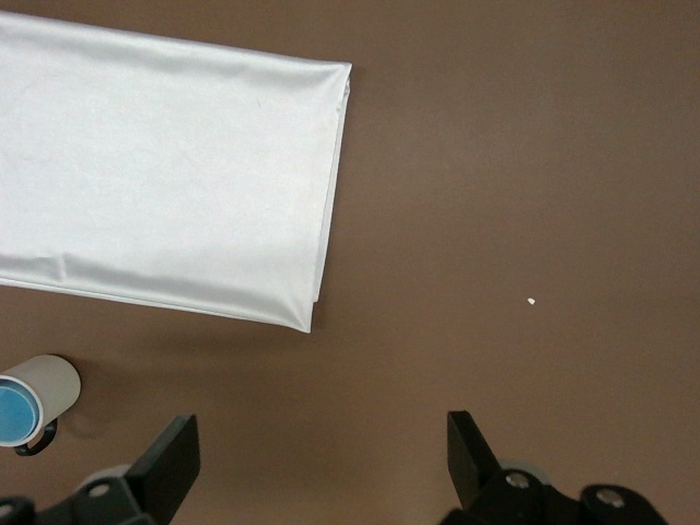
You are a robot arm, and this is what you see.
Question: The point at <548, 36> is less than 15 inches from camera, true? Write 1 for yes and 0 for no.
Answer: 0

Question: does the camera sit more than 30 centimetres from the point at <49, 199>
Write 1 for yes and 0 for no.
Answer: 1

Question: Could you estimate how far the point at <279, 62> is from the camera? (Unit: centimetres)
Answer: 53.2 centimetres from the camera.

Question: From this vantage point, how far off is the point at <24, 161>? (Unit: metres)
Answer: The camera is 0.556 metres from the point at <24, 161>.

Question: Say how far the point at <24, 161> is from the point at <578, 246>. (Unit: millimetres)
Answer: I get 746 millimetres.

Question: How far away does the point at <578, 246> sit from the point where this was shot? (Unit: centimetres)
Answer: Around 56.5 centimetres.

